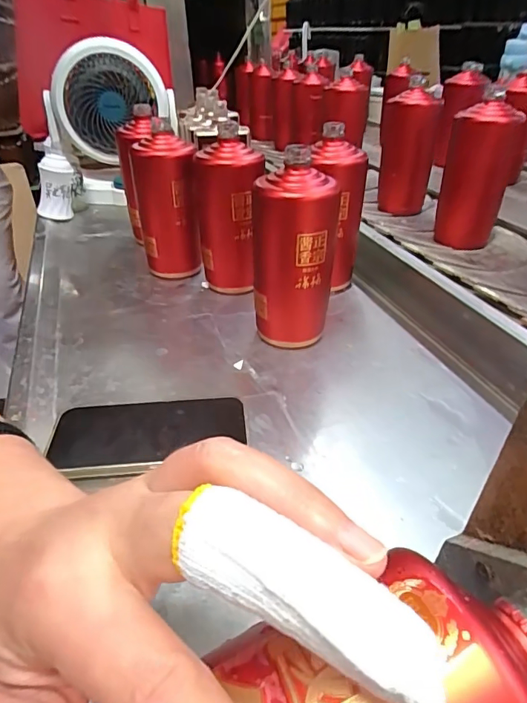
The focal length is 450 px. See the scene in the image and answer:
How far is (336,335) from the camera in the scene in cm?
51.3

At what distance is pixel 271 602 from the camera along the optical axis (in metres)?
0.095

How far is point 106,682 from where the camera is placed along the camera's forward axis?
0.101 metres

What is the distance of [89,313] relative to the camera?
0.554m

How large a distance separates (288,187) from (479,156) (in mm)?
330

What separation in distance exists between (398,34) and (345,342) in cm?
166.1

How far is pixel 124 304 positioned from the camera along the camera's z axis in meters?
0.570

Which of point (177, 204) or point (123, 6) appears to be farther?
point (123, 6)

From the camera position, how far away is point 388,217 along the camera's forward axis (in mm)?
737

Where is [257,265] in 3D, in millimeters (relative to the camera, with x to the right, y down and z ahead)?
(-7, -101, 529)

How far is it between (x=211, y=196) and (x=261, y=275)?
122 mm

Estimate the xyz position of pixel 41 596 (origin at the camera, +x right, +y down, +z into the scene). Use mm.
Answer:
(-58, 63, 117)

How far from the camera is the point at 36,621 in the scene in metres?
0.115

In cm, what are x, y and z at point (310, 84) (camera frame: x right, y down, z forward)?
(9.8, -55.3, 94.1)

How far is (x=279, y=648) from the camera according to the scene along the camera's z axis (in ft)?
0.423

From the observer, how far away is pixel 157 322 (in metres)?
0.542

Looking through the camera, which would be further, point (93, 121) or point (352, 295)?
point (93, 121)

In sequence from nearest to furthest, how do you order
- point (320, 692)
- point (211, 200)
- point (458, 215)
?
point (320, 692) → point (211, 200) → point (458, 215)

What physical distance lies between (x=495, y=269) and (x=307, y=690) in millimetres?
576

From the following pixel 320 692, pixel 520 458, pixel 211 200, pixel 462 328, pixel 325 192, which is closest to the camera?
pixel 320 692

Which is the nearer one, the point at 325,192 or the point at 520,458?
the point at 520,458

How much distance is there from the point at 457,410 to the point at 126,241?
562 mm

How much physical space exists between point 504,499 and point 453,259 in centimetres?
49.2
